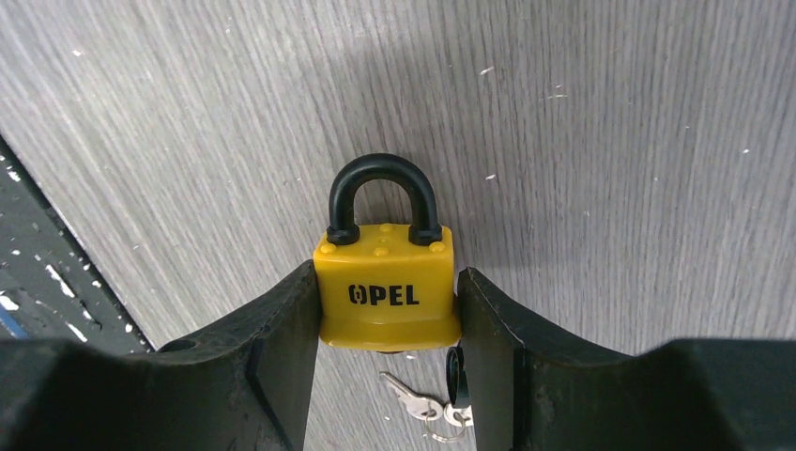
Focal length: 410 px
which way does the yellow padlock @ (387, 296) move in the image to get to the black-headed key @ (455, 375), up or down?
A: up B: down
B
Which horizontal side of the robot's hand does the black-headed key @ (455, 375) occupy in the photo?
A: left B: right
B
